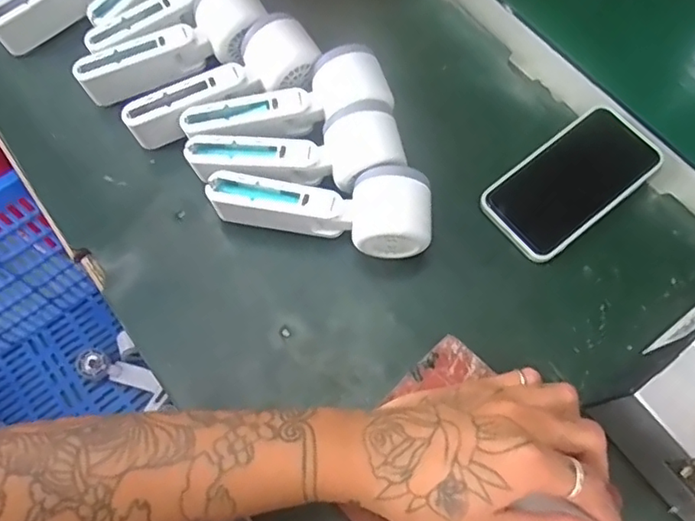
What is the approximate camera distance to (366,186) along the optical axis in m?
0.42

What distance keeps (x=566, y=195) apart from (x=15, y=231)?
0.86 meters

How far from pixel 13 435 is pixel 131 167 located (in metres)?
0.23

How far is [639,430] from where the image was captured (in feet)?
1.14

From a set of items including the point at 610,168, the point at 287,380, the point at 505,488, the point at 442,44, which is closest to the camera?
the point at 505,488

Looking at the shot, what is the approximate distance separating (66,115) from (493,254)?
0.38m

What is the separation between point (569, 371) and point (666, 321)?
0.09m

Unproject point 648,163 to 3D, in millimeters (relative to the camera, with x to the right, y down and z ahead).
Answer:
(244, -79, 462)

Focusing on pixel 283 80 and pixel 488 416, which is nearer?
pixel 488 416

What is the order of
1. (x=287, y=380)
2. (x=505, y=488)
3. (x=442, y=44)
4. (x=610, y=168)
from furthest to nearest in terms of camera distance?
(x=442, y=44) > (x=610, y=168) > (x=287, y=380) > (x=505, y=488)

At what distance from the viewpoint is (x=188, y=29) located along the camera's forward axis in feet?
1.57

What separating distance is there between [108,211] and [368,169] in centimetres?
21.6

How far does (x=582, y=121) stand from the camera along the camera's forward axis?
481mm

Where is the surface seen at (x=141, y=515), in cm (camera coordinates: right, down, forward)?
(-10.9, 13.6, 30.1)

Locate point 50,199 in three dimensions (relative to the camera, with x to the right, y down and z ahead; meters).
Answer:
(-0.254, -0.052, 0.483)

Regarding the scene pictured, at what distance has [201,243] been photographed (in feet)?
1.47

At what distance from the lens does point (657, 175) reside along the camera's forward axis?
0.47m

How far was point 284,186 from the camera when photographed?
42.7 centimetres

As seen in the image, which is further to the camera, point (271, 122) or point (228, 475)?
point (271, 122)

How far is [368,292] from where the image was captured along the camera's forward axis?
17.35 inches

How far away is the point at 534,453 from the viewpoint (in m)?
0.29

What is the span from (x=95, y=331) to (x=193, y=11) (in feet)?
2.92

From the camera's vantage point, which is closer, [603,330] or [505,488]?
[505,488]
